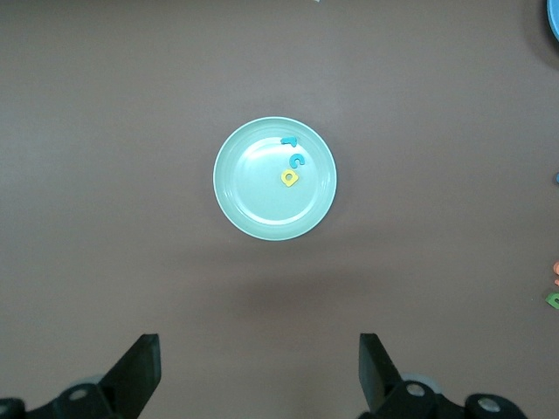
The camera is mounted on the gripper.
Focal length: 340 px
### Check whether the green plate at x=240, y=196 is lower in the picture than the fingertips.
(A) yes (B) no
B

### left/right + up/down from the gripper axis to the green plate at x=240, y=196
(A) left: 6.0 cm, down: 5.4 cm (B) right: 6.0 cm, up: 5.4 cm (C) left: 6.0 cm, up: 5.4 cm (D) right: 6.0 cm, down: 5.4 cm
C

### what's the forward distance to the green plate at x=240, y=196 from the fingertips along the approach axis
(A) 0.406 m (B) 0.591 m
A

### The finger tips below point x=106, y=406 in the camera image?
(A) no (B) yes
A

